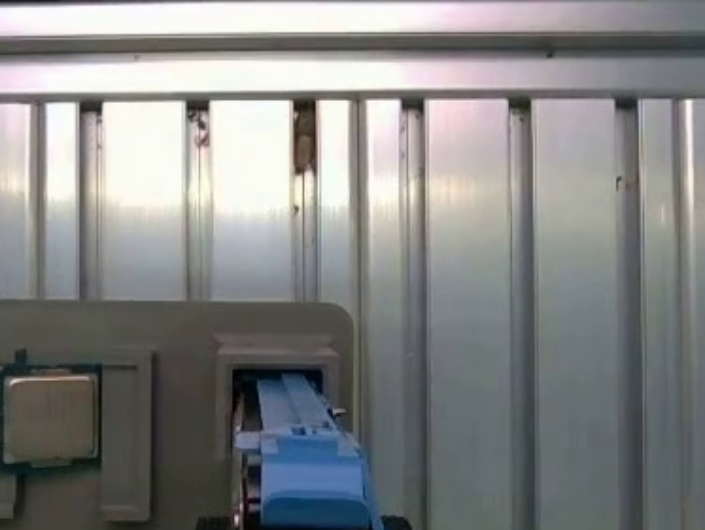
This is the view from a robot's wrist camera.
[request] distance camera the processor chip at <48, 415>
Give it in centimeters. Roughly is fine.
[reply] Approximately 25 centimeters.
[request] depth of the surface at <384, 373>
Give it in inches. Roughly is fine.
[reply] Approximately 11 inches.
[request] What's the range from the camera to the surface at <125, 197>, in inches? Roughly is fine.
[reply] Approximately 11 inches.
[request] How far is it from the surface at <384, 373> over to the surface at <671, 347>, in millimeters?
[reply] Approximately 108 millimeters.
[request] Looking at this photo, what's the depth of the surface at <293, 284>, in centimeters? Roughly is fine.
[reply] Approximately 28 centimeters.
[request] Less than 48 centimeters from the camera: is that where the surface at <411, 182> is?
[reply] Yes.
